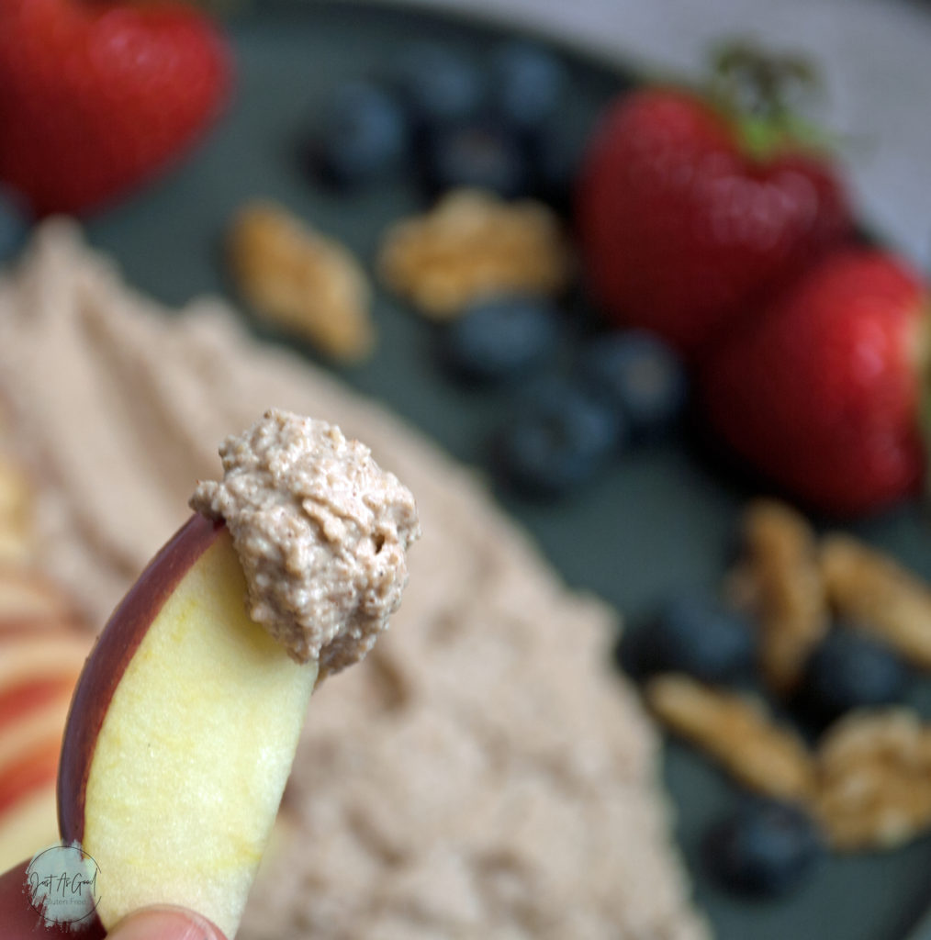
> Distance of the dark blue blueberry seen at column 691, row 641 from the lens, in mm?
Approx. 213 mm.
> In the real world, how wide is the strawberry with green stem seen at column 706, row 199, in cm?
Approx. 3.4 cm.
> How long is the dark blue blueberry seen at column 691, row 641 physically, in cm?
Approx. 1.6 cm.
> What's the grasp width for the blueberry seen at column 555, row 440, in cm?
Approx. 1.7 cm.
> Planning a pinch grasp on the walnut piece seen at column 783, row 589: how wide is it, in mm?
Approx. 12 mm.
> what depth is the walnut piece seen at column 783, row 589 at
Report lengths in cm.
Approx. 22.2 cm.
